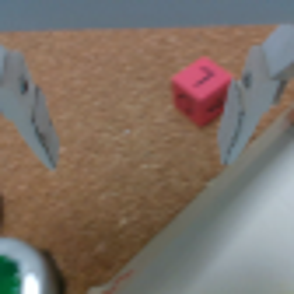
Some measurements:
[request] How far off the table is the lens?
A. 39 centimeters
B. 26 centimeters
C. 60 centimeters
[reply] B
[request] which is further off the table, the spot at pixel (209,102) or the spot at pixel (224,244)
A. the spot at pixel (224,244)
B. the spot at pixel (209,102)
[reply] B
